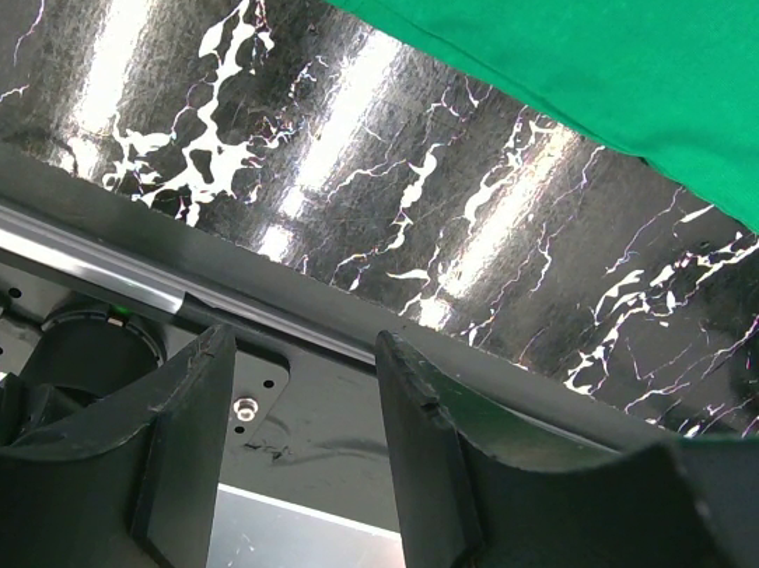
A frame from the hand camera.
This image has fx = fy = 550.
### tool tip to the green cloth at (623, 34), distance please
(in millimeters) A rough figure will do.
About 203 mm straight-line.

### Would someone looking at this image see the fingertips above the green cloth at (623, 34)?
No.

